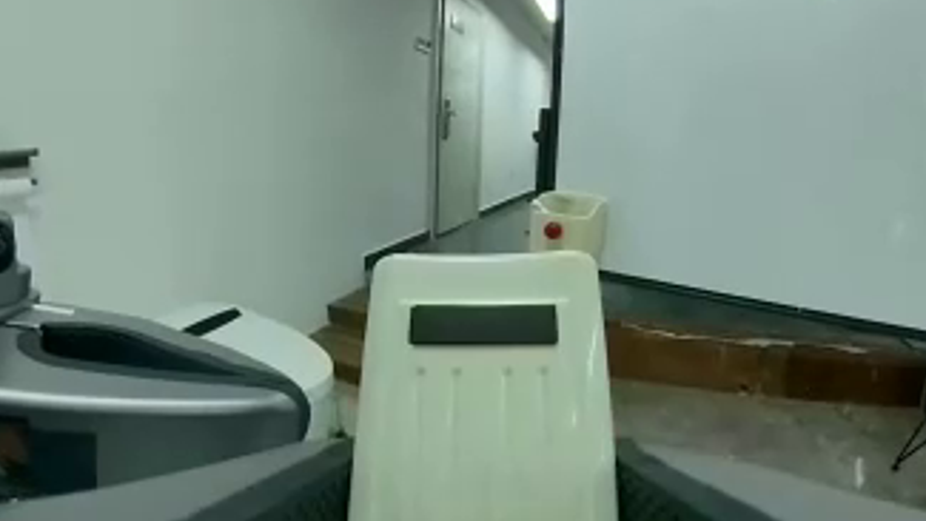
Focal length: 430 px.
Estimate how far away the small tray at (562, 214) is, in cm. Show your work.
Actual size ≈ 13.5 cm
Edge pixels: (530, 220), (604, 227)
Size in the image = sqrt((604 - 530)^2 + (227 - 220)^2) = 74 px
Depth = focal length * actual size / size in the image = 430 * 13.5 / 74 = 78.4 cm
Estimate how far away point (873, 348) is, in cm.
157.2
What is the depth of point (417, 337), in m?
0.089
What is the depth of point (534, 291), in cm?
9.5
